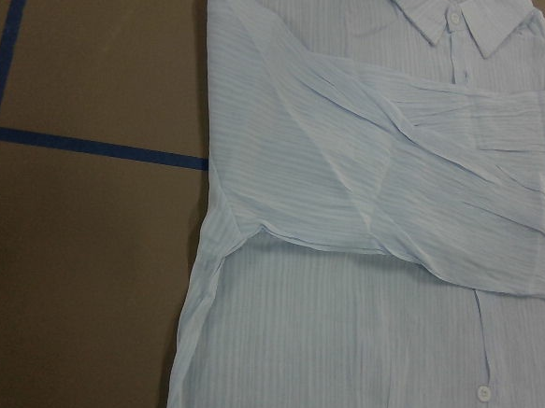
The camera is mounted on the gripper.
Prompt: in the picture how much farther away the point at (456,7) is than the point at (150,228)
In cm, please. Don't use digits.
Response: fifteen centimetres

Prompt: What depth does the camera see the shirt at pixel (364,264) at (cm)? Don't use digits.
Response: thirty-six centimetres

Prompt: Please report the distance between the lens and the point at (377,270). In cm, please. Don't use digits.
Response: thirty-six centimetres

Prompt: Distance of the shirt at pixel (364,264) relative to the point at (255,54) (cm)? Don't use digits.
Response: twenty centimetres

Prompt: Looking at this photo, what's the depth of the point at (342,97) (cm)? Don't use digits.
Response: thirty-nine centimetres

Prompt: The point at (170,260) and the point at (463,292): distance (cm)? Don't use digits.
Response: twenty-five centimetres

